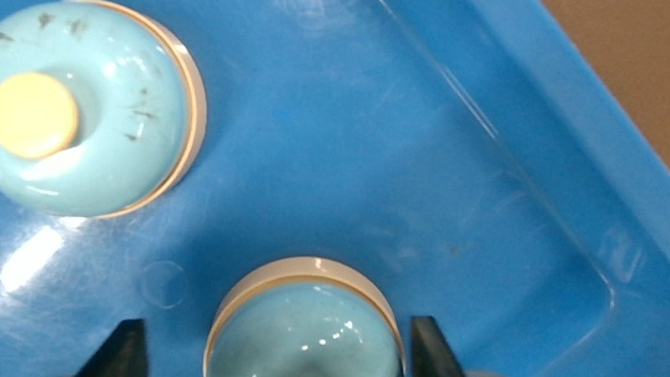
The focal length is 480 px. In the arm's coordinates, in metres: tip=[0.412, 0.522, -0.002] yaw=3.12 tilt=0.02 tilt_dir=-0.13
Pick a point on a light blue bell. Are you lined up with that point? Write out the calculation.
Light blue bell: at (305, 350)
Going straight down, the gripper lands at: (277, 328)
Offset right in the picture ≈ 0.011 m
Offset up in the picture ≈ 0.011 m (measured in the arm's xy plane; from this camera angle, the point appears below the landing spot)
Picture right, in the arm's axes = (cos(yaw), sin(yaw)) = (cos(3.12), sin(3.12)) = (-1.000, 0.022)
Picture up, in the arm's axes = (-sin(yaw), cos(yaw)) = (-0.022, -1.000)
Move = offset right × picture right + offset up × picture up = 0.011 × (-1.000, 0.022) + 0.011 × (-0.022, -1.000) = (-0.011, -0.011) m
New position = tip + move = (0.412, 0.522) + (-0.011, -0.011) = (0.401, 0.511) m
Distance to move = √((-0.011)² + (-0.011)²) = 0.016 m
Lined up (within 0.02 m)? 0.016 < 0.02, so yes
